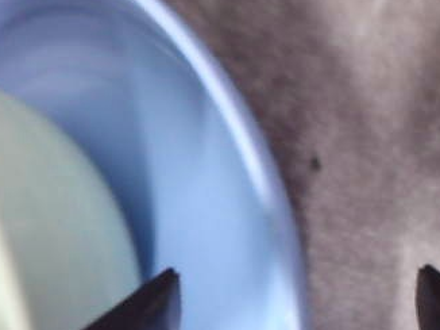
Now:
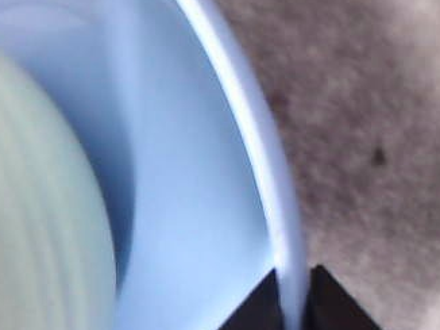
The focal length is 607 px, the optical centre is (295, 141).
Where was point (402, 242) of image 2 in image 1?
[339, 233]
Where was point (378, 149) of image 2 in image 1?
[314, 157]
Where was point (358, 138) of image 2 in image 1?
[297, 150]
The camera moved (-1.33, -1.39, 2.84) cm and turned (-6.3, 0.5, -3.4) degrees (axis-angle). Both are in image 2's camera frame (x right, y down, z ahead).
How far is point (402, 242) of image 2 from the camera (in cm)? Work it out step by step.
Match in image 1: (339, 233)
Lens distortion: small
Without the rotation = (339, 233) rotated by (6.3, -0.5, 3.4) degrees = (330, 168)
Disparity in y = 168 - 242 = -74 px
Pixels from centre = 168 - 141 = 27 px
Depth = (focal length × move down - pixels from centre × move ahead) / disparity = (607 × (-1.39) - 27 × 2.84) / (-74) = (-843.73 - 76.68) / (-74) = -920.41 / (-74) = 12.4 cm
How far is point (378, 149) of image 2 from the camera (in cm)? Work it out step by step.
Match in image 1: (314, 157)
Lens distortion: small
Without the rotation = (314, 157) rotated by (6.3, -0.5, 3.4) degrees = (310, 91)
Disparity in x = 310 - 378 = -68 px
Pixels from centre = 310 - 295 = 15 px
Depth = (focal length × move right - pixels from centre × move ahead) / disparity = (607 × (-1.33) - 15 × 2.84) / (-68) = (-807.31 - 42.6) / (-68) = -849.91 / (-68) = 12.5 cm
